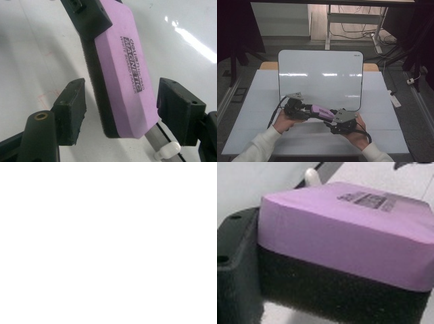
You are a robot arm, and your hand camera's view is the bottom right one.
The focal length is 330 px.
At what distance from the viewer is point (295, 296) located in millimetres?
95

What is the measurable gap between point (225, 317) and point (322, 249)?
0.099 feet

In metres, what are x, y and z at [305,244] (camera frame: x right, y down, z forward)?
(-0.005, 0.001, 0.090)

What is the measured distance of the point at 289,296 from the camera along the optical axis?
0.096 meters

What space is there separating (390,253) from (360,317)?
0.020 metres

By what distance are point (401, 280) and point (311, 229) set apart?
0.027m

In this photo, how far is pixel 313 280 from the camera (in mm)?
92

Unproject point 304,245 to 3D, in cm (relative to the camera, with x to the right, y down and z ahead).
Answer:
(-0.6, 0.1, 9.1)

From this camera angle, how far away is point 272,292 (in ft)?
0.319

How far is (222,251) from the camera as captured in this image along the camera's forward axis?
0.266 ft

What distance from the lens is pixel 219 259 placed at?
80 mm

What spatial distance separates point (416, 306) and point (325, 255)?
2.8 cm

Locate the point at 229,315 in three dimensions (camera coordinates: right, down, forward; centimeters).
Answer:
(-2.3, 1.8, 7.8)

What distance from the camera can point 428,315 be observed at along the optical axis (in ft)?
0.799

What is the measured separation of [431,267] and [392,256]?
1.0 cm

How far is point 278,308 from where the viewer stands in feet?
0.656

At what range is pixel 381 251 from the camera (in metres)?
0.085
